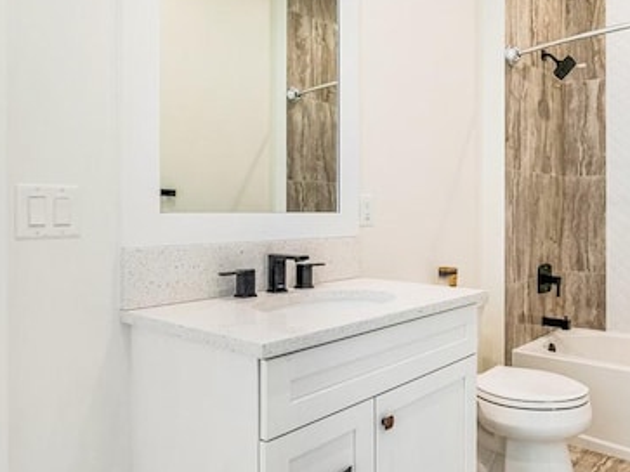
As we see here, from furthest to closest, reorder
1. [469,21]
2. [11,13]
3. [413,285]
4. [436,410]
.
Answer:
[469,21], [413,285], [436,410], [11,13]

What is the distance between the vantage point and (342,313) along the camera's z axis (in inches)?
57.8

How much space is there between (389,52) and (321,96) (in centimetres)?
40

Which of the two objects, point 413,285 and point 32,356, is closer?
point 32,356

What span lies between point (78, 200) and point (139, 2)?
526 mm

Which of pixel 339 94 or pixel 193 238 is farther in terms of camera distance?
pixel 339 94

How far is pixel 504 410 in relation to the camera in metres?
2.10

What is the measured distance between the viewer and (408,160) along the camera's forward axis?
90.6 inches

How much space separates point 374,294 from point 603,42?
2316mm

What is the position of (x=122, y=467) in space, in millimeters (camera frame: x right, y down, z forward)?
(-466, 572, 1566)

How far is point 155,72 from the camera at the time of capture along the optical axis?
159 centimetres

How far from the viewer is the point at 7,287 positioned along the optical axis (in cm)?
137

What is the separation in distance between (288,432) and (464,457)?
0.76 meters

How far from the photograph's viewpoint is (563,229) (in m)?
3.27

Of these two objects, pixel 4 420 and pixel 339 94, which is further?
pixel 339 94

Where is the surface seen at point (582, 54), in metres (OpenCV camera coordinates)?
(1.53, -1.04, 3.15)

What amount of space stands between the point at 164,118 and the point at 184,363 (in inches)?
25.9

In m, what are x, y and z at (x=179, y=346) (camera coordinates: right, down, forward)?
(-0.30, 0.25, 1.40)

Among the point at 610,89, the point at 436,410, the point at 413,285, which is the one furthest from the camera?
the point at 610,89

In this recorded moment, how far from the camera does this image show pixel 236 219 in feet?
5.88

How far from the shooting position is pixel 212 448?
51.2 inches

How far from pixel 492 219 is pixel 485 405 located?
2.91 feet

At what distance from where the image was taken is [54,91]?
1429 mm
